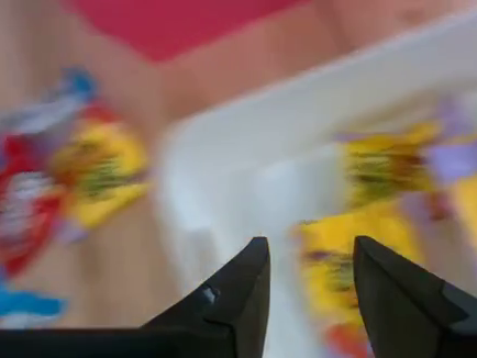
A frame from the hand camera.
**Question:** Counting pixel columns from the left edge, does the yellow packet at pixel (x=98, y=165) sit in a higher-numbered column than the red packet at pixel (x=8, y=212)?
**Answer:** yes

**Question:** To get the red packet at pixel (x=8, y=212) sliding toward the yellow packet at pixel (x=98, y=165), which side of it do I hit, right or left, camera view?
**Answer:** left

